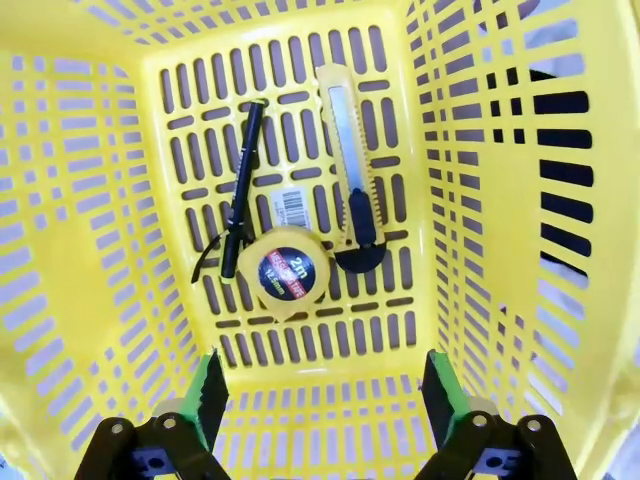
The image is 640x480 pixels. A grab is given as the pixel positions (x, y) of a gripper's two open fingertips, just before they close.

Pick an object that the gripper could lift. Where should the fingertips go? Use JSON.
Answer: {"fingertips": [[245, 229], [331, 292]]}

